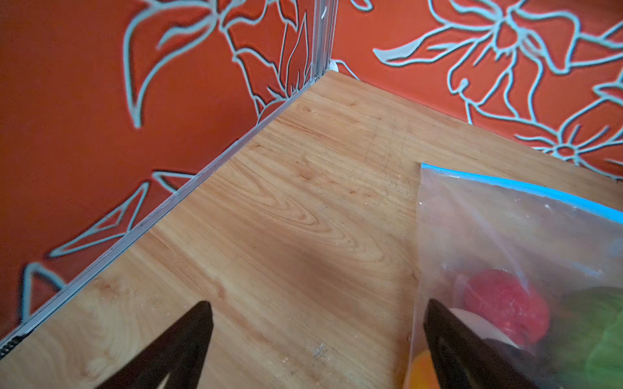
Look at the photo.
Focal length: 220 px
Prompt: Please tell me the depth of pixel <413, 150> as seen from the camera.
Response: Depth: 366 millimeters.

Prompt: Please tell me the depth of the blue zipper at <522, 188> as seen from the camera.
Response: Depth: 276 millimeters.

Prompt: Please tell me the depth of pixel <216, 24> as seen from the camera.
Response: Depth: 277 millimeters.

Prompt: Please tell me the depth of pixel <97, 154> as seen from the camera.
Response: Depth: 224 millimeters.

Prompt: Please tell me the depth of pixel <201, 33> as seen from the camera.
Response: Depth: 265 millimeters.

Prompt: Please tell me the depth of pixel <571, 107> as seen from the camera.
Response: Depth: 363 millimeters.

